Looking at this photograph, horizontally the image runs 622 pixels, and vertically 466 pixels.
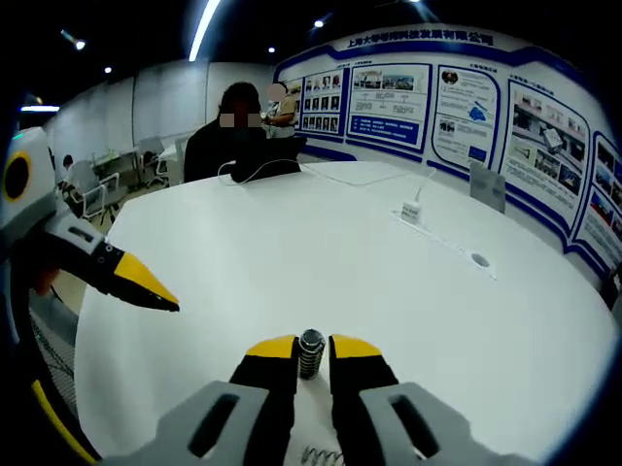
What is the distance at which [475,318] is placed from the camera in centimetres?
17.8

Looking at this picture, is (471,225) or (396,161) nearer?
(471,225)

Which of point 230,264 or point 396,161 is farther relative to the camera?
point 396,161

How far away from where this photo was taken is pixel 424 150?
71.73 inches

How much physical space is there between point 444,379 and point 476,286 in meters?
0.171

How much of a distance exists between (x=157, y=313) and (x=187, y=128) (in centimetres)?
457.8

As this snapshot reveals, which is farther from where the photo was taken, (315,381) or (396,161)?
(396,161)

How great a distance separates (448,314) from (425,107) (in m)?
2.267

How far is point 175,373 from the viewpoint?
0.113 meters

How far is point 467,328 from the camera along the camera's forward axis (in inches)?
6.62

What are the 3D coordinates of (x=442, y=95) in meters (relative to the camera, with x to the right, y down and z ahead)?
(1.279, -1.447, 1.352)

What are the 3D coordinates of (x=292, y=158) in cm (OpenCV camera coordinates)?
(-7.5, -27.1, 63.9)

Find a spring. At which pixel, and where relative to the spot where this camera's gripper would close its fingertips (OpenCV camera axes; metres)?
[311, 352], offset (-0.006, 0.004, -0.019)

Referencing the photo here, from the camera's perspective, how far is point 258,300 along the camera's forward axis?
19.9cm

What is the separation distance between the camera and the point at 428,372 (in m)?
0.132

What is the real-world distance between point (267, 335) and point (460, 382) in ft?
0.613

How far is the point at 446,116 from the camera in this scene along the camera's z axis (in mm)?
1432

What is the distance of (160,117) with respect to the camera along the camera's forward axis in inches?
104.75
